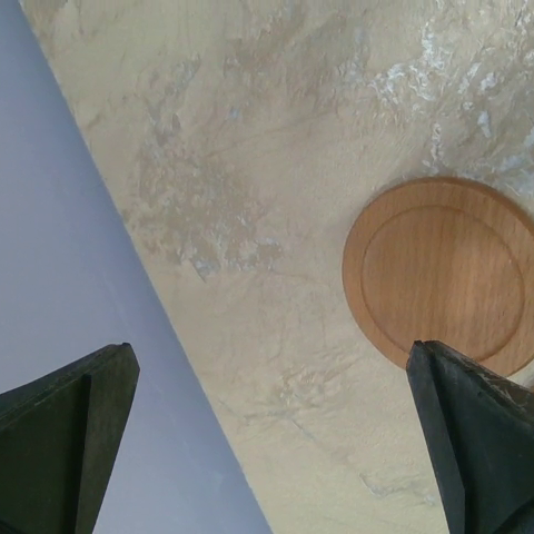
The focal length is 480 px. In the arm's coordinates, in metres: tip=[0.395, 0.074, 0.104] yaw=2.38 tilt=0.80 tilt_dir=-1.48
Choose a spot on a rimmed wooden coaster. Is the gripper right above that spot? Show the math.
Rimmed wooden coaster: pixel (447, 261)
Spot straight below the gripper: (394, 280)
Gap right in the picture ≈ 0.022 m
Gap up in the picture ≈ 0.013 m
Picture right, in the arm's axes = (cos(yaw), sin(yaw)) = (cos(2.38), sin(2.38)) = (-0.724, 0.690)
Picture up, in the arm's axes = (-sin(yaw), cos(yaw)) = (-0.690, -0.724)
Move = gap right × picture right + gap up × picture up = 0.022 × (-0.724, 0.690) + 0.013 × (-0.690, -0.724) = (-0.025, 0.006) m
New position = tip + move = (0.395, 0.074) + (-0.025, 0.006) = (0.370, 0.080) m
Distance to move = √((-0.025)² + 0.006²) = 0.026 m
Lined up (within 0.02 m)? 0.026 ≥ 0.02, so no
